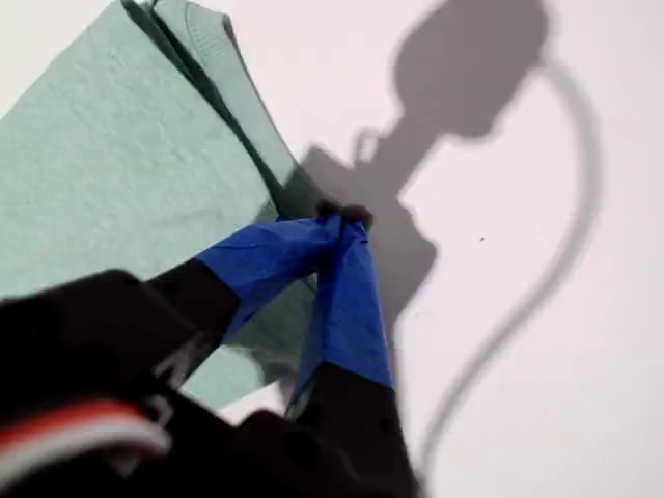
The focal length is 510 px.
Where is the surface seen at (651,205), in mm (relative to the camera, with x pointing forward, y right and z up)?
(185, 116, 16)

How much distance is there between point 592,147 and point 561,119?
0.015m

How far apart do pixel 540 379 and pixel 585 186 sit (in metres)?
0.081

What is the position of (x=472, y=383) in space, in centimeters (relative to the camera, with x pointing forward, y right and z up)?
(22.2, 6.3, -5.8)

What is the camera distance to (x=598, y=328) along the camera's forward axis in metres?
0.205

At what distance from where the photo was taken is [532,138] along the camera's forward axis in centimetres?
19.1

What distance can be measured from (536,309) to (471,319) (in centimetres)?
2.6

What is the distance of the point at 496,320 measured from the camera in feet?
0.700

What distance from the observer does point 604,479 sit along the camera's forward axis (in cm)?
21.3

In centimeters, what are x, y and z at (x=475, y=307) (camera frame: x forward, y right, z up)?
(21.6, 6.2, -2.5)

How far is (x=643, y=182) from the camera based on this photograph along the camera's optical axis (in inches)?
7.24

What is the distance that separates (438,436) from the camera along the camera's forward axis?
231 mm

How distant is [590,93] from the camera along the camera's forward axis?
0.591 feet

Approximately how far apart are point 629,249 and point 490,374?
0.074m

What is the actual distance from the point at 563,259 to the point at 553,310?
2.1 centimetres

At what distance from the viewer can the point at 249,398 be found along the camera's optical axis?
0.274 m

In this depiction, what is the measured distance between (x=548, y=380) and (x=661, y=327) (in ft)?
0.152

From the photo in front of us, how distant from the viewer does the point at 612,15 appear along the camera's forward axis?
0.170 metres
